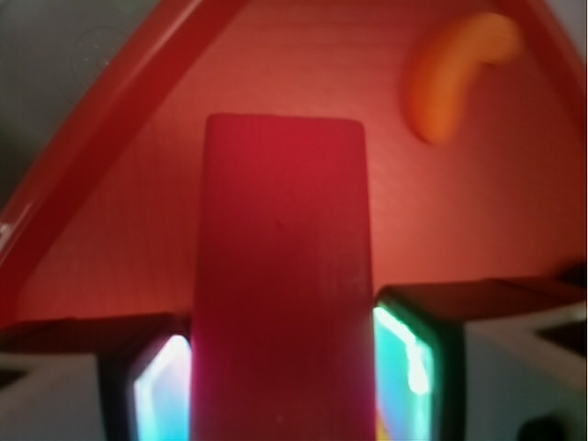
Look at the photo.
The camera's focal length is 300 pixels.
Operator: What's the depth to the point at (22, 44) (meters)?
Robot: 0.118
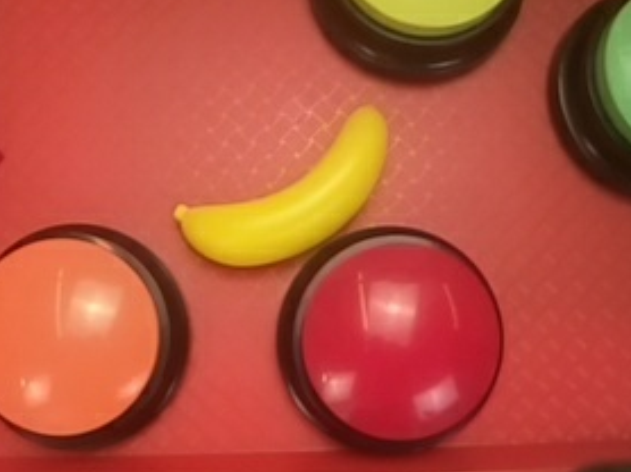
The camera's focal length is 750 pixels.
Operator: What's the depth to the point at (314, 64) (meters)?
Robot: 0.319
